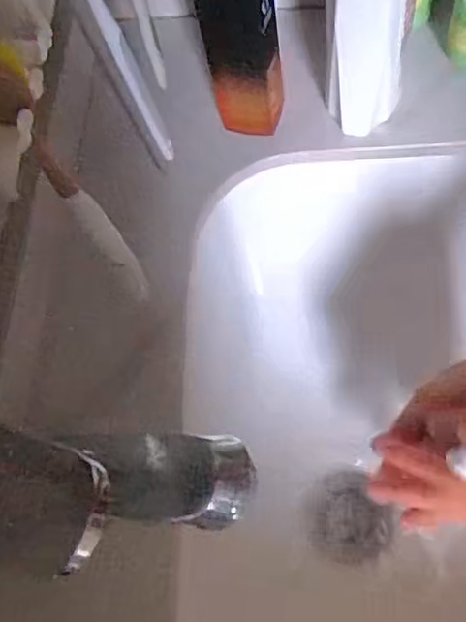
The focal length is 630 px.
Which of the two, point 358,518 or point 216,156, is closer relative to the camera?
point 358,518

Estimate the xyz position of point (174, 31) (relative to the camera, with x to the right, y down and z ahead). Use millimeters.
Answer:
(-47, -228, 488)

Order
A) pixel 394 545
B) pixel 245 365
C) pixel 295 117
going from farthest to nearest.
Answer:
pixel 295 117, pixel 245 365, pixel 394 545

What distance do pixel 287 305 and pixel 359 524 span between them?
0.162m

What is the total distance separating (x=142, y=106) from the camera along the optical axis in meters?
0.309

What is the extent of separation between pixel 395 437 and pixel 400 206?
0.163m

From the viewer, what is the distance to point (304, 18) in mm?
473

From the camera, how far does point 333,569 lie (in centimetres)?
44.0

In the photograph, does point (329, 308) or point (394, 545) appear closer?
point (394, 545)

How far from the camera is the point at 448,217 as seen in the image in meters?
0.446

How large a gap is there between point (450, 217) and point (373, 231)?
0.184ft

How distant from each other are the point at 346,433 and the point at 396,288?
0.118 m

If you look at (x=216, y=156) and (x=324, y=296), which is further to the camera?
(x=216, y=156)

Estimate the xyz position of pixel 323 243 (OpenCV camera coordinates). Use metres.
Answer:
(0.068, -0.052, 0.467)

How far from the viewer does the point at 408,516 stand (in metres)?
0.387

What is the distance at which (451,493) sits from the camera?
340 mm

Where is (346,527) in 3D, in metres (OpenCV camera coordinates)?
(0.081, 0.149, 0.463)

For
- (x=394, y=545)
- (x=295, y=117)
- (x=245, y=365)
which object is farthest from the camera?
(x=295, y=117)

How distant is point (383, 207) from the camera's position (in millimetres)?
446

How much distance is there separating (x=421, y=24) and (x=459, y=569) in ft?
1.226

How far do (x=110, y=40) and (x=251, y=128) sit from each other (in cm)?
16.3

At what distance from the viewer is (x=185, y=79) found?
0.525 m

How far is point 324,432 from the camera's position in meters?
0.496
